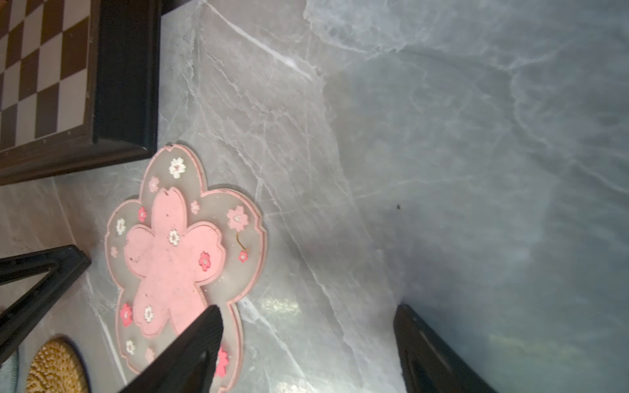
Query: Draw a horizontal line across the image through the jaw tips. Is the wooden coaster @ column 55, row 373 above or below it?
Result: Below
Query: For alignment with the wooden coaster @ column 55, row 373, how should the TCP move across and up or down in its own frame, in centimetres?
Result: Left 22.5 centimetres, then down 14.0 centimetres
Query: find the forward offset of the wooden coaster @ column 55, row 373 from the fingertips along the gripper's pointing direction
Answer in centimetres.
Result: About 4.9 centimetres
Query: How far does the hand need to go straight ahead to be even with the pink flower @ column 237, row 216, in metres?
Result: About 0.053 metres
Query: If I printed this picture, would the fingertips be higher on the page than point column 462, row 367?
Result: Yes
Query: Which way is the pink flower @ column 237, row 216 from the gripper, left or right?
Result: Left
